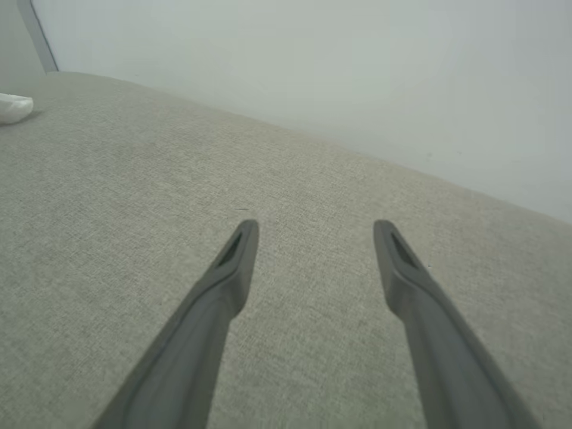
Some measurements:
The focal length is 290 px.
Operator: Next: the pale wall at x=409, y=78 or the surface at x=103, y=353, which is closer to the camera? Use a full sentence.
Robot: Of the pale wall at x=409, y=78 and the surface at x=103, y=353, the one in front from the camera's view is the surface at x=103, y=353.
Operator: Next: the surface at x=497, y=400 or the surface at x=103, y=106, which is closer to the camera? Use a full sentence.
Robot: Of the surface at x=497, y=400 and the surface at x=103, y=106, the one in front from the camera's view is the surface at x=497, y=400.
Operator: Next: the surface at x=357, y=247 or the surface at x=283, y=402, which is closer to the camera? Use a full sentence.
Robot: Of the surface at x=357, y=247 and the surface at x=283, y=402, the one in front from the camera's view is the surface at x=283, y=402.
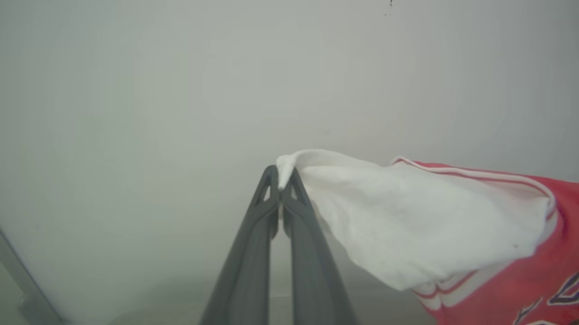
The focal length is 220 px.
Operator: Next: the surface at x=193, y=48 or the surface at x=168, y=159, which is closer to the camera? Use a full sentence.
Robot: Of the surface at x=193, y=48 and the surface at x=168, y=159, the one in front from the camera's view is the surface at x=193, y=48.
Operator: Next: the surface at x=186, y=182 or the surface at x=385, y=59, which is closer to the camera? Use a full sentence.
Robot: Of the surface at x=186, y=182 and the surface at x=385, y=59, the one in front from the camera's view is the surface at x=385, y=59.
